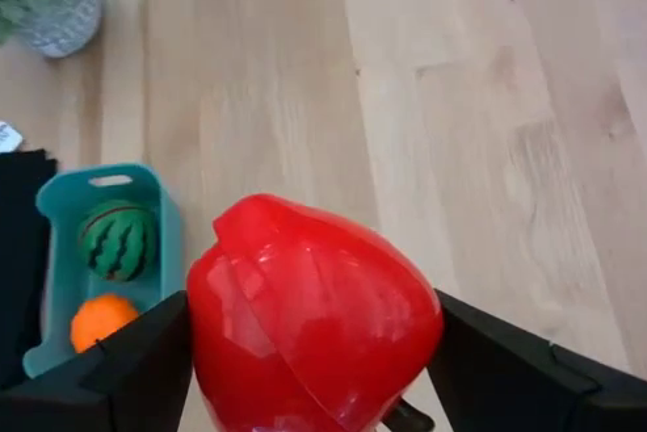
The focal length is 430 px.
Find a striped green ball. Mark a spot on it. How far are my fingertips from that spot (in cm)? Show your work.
Where the fingertips would meet: pixel (306, 306), depth ≈ 10.9 cm
Striped green ball: pixel (120, 234), depth ≈ 29.9 cm
Forward = object depth − fingertip depth = 29.9 − 10.9 = 19.0 cm
Right of the fingertips ≈ -11.3 cm
Down from the fingertips ≈ -1.8 cm
Distance = √(forward² + right² + down²) = √(19.0² + (-11.3)² + (-1.8)²) = 22.2 cm
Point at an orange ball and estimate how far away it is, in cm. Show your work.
Pixel: (108, 311)
Opposite edges: (71, 335), (127, 300)
Apparent size = √((127 − 71)² + (335 − 300)²) = 66 px
True size ≈ 4.6 cm
Distance = focal length × true size / apparent size = 430 × 4.6 / 66 = 30.0 cm
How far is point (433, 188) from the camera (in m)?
0.318
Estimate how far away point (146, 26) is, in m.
0.404
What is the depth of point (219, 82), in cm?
37.5
